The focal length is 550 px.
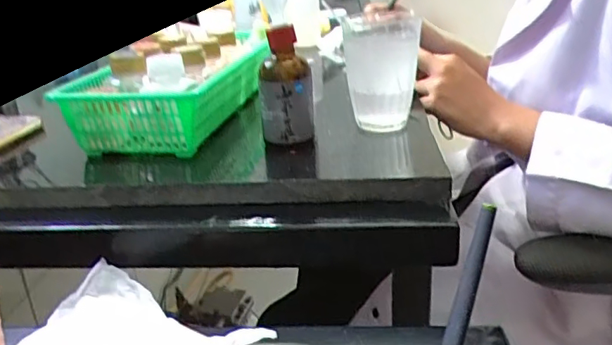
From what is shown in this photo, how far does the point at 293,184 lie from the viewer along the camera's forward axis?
0.39 meters

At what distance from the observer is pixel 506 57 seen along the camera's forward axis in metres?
0.63

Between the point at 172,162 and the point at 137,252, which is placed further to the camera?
the point at 172,162

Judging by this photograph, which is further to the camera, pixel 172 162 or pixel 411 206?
pixel 172 162

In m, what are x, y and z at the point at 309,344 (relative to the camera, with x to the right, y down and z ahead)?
(0.002, 0.103, 0.331)

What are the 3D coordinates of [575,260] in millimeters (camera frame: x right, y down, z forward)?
(256, 83, 524)

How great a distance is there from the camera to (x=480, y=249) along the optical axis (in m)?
0.18

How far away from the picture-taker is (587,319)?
620mm

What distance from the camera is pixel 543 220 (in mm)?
551

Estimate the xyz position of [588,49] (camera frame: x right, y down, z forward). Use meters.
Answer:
(0.283, -0.123, 0.552)

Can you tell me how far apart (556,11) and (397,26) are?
21.8 cm

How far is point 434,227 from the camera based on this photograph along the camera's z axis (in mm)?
364

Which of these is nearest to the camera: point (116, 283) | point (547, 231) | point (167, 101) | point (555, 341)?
point (116, 283)

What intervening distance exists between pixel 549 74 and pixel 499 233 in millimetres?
201

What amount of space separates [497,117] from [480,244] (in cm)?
42.7

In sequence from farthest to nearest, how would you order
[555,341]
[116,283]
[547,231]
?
1. [555,341]
2. [547,231]
3. [116,283]

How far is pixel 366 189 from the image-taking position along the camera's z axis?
15.34 inches

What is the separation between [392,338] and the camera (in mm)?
335

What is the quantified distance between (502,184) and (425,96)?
21.6cm

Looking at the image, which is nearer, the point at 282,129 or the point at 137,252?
the point at 137,252

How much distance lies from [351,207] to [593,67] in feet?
1.06

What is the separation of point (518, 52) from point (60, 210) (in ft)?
1.61

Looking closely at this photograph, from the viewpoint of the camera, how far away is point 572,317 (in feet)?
2.04
